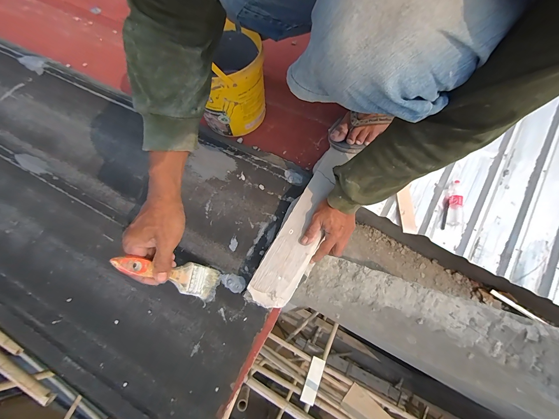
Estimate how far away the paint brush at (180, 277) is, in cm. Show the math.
Edge pixels: (111, 258), (215, 292)
Physical span across the line of sight ≈ 16.7 cm
Span in pixels = √((215 - 111)² + (292 - 258)²) = 109 px
Focal length ≈ 270 px
Distance = focal length · physical span / span in pixels = 270 · 16.7 / 109 = 41.4 cm
